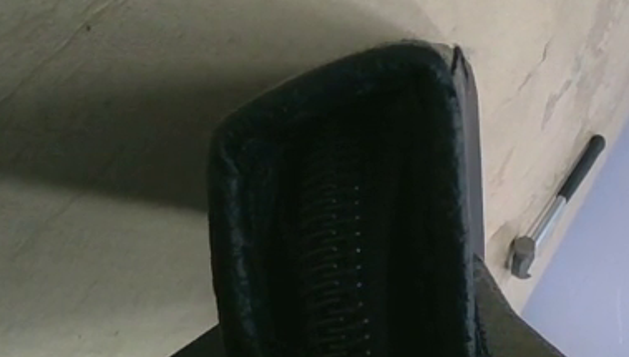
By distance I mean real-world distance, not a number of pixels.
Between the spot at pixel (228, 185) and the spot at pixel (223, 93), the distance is 0.11 m.
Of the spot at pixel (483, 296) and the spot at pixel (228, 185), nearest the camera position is the spot at pixel (228, 185).
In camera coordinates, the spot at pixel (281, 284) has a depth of 0.08 m.
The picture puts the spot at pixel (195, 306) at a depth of 0.23 m.
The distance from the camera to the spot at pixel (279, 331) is 0.08 m.
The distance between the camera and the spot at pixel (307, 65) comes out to 0.21 m.
